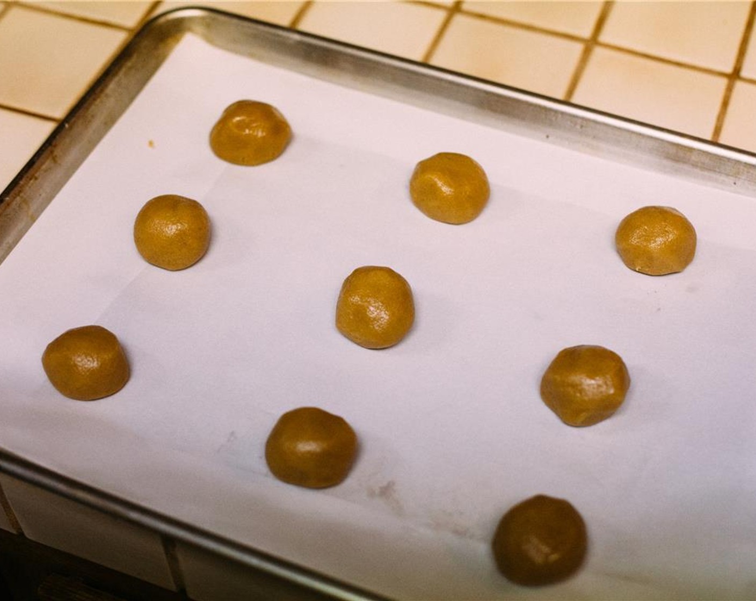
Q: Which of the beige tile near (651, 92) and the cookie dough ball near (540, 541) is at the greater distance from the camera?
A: the beige tile
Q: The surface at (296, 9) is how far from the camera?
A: 38.5 in
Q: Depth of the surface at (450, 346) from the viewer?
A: 31.8 in
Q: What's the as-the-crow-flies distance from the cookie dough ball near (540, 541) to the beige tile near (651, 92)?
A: 13.9 in
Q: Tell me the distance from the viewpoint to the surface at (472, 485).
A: 29.8 in
